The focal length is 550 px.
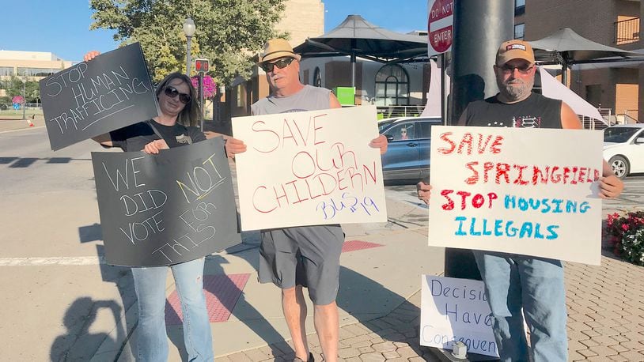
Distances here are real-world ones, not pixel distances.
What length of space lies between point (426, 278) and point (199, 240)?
1.44 meters

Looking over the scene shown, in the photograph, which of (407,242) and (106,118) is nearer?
(106,118)

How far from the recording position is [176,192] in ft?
9.67

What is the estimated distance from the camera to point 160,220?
2945mm

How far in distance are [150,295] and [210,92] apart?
1797 centimetres

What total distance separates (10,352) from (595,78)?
1251 inches

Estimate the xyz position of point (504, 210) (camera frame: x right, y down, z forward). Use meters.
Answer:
(0.96, 0.16, 2.86)

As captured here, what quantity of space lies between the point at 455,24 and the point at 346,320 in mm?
2297

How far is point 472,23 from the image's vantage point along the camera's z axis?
11.3ft

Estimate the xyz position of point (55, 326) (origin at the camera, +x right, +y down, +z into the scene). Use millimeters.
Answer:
(-2099, 1145, 4309)

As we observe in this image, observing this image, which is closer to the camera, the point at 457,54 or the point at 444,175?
the point at 444,175

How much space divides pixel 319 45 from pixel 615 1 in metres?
17.9

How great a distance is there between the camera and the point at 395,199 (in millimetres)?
10750

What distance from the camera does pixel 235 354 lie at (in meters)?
3.66

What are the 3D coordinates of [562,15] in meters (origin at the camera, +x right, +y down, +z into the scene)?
(14.22, -9.78, 32.25)

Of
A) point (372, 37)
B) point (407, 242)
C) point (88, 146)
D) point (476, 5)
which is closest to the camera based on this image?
point (476, 5)

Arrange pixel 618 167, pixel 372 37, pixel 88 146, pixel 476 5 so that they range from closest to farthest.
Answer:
1. pixel 476 5
2. pixel 618 167
3. pixel 372 37
4. pixel 88 146

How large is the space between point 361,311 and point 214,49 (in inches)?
1031

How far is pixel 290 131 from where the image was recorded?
3098 millimetres

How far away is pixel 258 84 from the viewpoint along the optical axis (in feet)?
121

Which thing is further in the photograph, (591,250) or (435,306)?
(435,306)

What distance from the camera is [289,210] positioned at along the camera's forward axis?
10.3 feet

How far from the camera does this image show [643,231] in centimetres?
585
